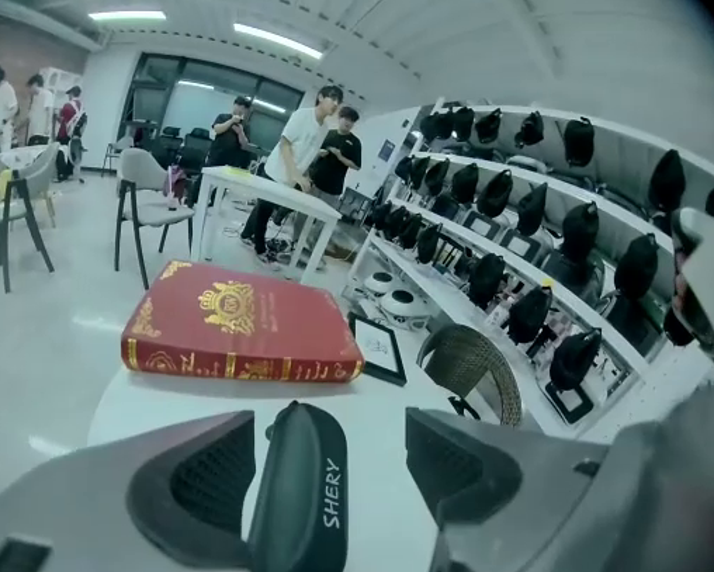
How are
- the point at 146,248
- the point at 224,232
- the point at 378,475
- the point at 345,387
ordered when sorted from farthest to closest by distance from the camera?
the point at 224,232
the point at 146,248
the point at 345,387
the point at 378,475

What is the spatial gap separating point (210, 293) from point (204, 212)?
1.059 metres

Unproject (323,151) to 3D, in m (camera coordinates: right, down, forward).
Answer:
(-0.329, -1.508, 2.158)

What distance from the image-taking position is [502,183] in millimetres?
952

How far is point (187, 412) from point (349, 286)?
188.0 cm

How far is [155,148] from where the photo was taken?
7.653 ft

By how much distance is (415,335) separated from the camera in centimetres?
172.2

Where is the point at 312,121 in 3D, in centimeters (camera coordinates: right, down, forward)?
(-31.2, -132.1, 146.1)

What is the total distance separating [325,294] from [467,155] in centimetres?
167.9

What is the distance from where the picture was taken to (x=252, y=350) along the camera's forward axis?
19.5cm

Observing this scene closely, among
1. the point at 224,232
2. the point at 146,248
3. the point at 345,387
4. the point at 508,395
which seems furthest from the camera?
the point at 224,232

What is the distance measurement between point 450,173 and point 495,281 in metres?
0.882

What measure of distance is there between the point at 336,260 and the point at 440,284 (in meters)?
1.847

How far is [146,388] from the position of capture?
0.410 feet

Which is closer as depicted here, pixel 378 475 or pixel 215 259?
pixel 378 475

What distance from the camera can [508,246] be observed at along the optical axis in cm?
113.9

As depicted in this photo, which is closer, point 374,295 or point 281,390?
point 281,390

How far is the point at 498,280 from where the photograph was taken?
3.024ft

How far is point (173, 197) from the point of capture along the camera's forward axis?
3.635ft

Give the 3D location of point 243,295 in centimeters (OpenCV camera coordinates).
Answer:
(-15.4, 1.1, 26.4)

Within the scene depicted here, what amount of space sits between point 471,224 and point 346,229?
319.7cm

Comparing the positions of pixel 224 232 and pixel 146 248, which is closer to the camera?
pixel 146 248

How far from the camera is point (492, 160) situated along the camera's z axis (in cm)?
125.1
